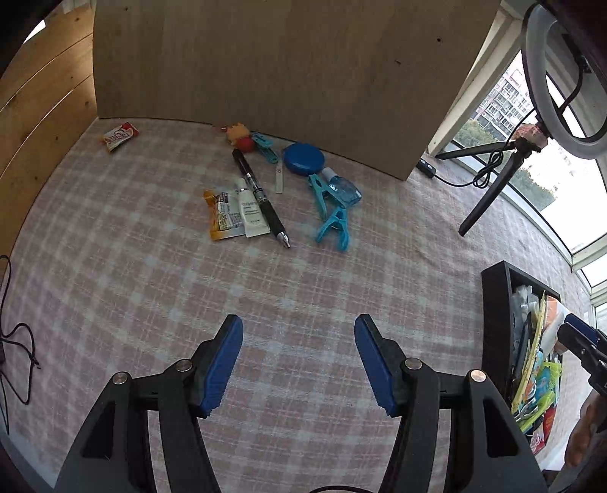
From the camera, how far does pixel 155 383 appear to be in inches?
2.57

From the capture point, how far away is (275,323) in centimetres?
19.9

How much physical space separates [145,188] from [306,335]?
242mm

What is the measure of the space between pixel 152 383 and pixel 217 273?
0.145 meters

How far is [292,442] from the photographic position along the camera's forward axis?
0.159 metres

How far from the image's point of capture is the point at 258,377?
17.8cm

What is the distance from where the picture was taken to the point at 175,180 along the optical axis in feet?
0.763

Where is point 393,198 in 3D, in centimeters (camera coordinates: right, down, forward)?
(12.3, -7.7, 28.3)

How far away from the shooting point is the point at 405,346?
0.695 feet

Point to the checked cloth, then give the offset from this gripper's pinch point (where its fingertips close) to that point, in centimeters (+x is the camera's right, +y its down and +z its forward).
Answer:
(151, 284), offset (-14.0, -0.8, 5.7)

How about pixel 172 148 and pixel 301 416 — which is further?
pixel 172 148

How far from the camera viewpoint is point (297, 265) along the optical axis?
22.3 centimetres

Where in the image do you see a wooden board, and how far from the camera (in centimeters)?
[285, 68], 20.2 centimeters

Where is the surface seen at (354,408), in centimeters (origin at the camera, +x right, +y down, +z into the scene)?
(5.1, 14.2, 18.0)

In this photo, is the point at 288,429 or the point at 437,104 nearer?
the point at 288,429

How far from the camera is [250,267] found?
0.214m

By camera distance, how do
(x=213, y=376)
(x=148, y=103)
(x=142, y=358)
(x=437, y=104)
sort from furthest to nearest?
(x=148, y=103) > (x=437, y=104) > (x=142, y=358) > (x=213, y=376)

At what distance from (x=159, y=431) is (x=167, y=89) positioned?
410mm

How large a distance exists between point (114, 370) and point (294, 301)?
0.193m
